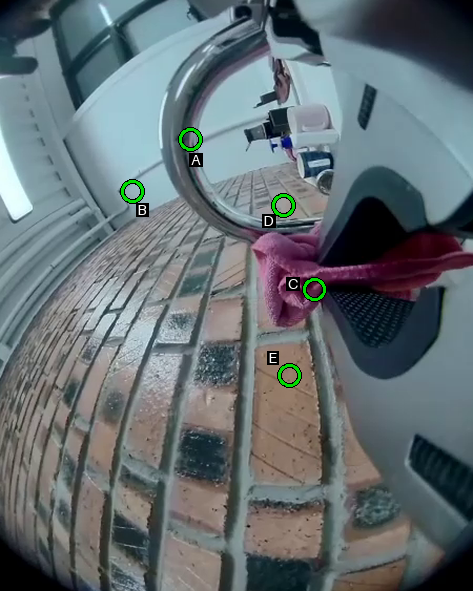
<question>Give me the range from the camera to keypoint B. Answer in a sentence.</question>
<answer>The camera is 125.3 centimeters from keypoint B.</answer>
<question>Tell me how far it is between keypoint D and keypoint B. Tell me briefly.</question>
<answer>Best guess: 169.8 centimeters.</answer>
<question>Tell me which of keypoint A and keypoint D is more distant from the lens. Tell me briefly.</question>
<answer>Probably keypoint D.</answer>
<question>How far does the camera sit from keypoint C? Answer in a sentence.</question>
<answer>It's 9.7 centimeters away.</answer>
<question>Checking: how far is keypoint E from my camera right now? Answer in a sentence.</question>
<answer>That's 11.7 centimeters.</answer>
